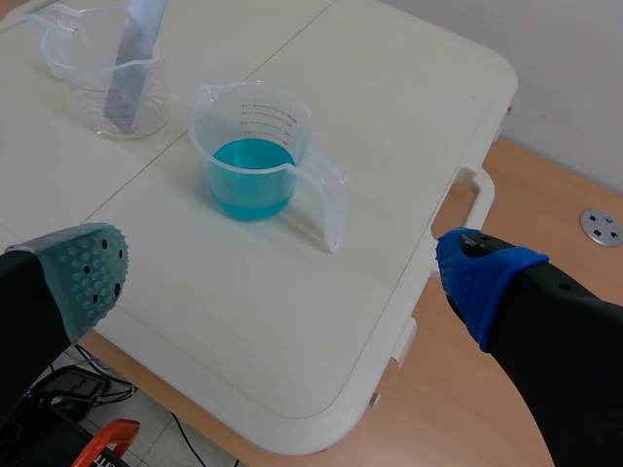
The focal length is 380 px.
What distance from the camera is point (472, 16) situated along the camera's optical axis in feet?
2.07

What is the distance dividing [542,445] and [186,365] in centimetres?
48.0

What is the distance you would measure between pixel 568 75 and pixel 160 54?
646 mm

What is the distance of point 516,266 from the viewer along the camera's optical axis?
0.276ft

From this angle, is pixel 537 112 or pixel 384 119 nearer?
pixel 384 119

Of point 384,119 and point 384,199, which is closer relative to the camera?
point 384,199

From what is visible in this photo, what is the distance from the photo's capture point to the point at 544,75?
64.5 centimetres

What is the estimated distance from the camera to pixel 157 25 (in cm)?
32.0

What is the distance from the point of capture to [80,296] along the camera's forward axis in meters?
0.09

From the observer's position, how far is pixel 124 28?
1.116 ft

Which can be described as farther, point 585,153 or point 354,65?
point 585,153

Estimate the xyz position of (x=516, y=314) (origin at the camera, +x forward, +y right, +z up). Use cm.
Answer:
(8.4, 4.5, -1.9)

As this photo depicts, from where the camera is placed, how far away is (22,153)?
0.35 m

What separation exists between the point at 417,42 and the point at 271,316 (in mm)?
424

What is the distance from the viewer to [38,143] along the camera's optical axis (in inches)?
14.07

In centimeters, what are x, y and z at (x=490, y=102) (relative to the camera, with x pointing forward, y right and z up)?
(47.3, 21.7, 16.1)

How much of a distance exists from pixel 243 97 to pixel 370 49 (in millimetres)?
255
